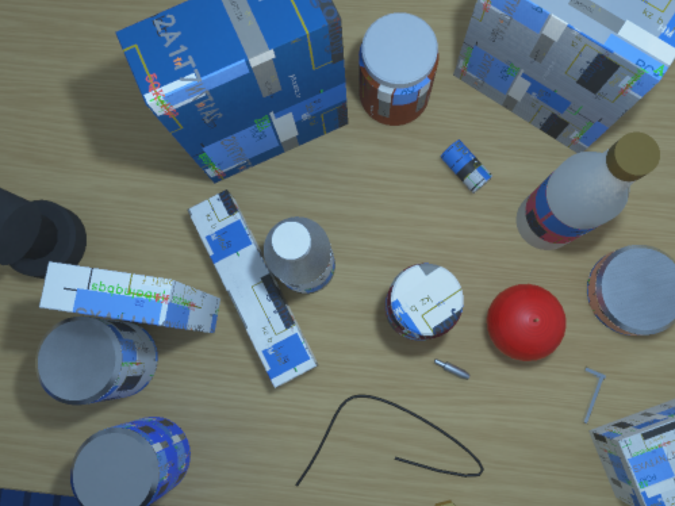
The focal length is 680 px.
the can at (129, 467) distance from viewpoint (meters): 0.556
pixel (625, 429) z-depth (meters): 0.604
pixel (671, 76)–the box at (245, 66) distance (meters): 0.463
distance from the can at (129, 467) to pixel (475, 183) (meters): 0.405
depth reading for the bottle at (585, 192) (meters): 0.516
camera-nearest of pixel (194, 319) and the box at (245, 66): box at (245, 66)
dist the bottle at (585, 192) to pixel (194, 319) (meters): 0.337
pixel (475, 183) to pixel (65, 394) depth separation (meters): 0.101
